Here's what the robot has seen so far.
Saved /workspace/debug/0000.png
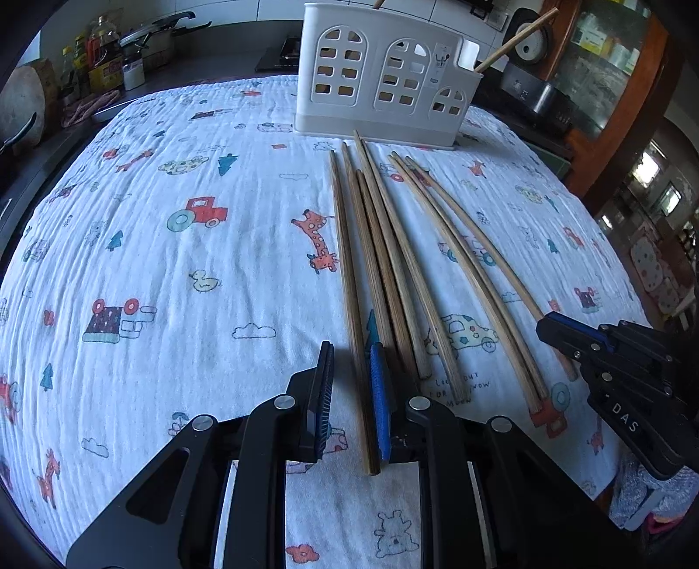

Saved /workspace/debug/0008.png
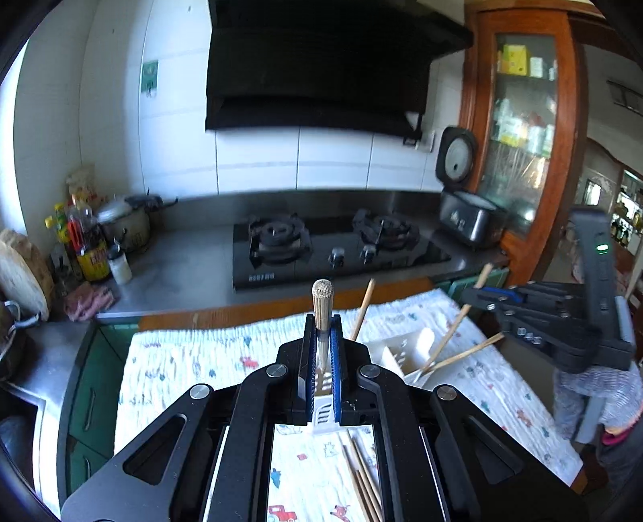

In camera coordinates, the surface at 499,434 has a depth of 4.2 centimeters.
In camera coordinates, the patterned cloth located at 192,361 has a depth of 39.6 centimeters.
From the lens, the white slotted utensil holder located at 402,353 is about 34.2 centimeters away.
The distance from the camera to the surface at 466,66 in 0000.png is 21.9 centimeters.
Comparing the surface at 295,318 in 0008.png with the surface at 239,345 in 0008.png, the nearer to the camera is the surface at 239,345 in 0008.png.
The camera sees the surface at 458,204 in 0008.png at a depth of 91.1 centimeters.
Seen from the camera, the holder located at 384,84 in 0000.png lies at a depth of 20.5 centimeters.
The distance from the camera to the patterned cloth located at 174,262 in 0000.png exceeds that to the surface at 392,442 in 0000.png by 7.4 centimeters.
